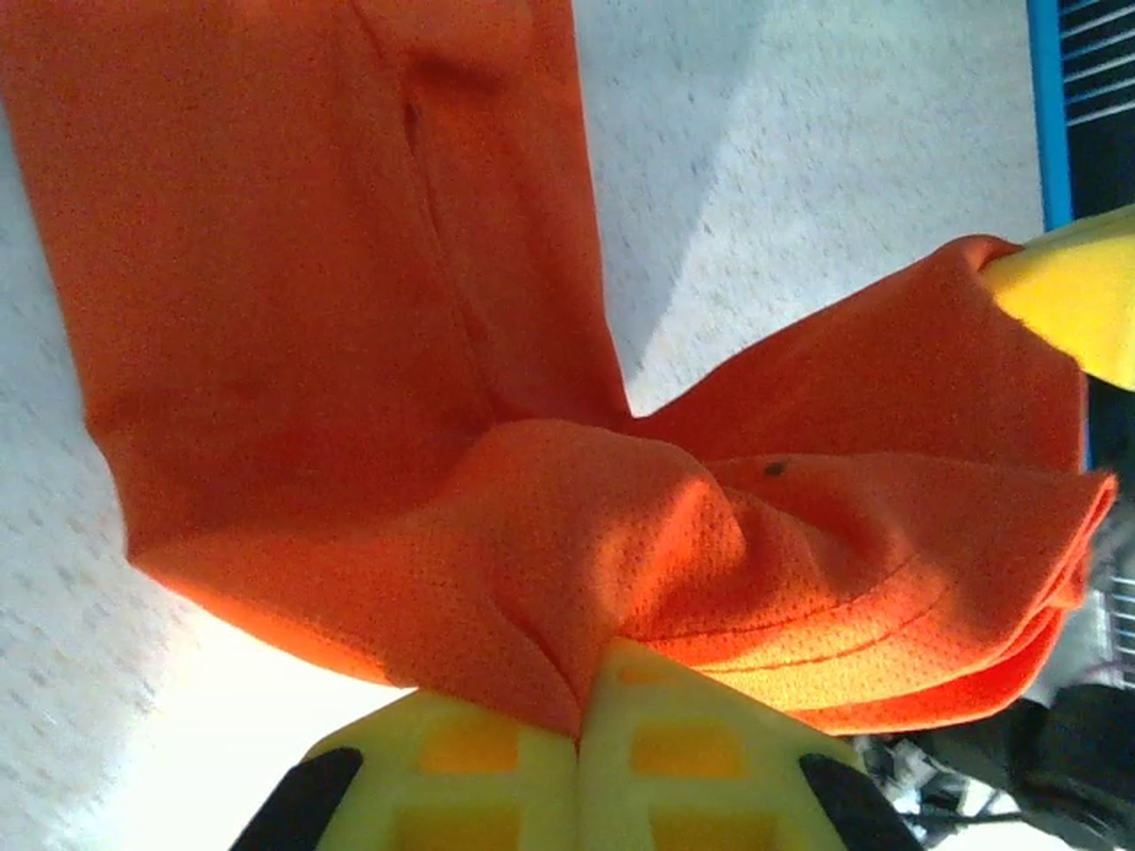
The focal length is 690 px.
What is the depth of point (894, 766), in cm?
46.8
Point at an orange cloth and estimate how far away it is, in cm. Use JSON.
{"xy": [316, 208], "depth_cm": 24.7}
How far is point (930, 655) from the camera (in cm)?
10.4
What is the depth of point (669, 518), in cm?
9.4
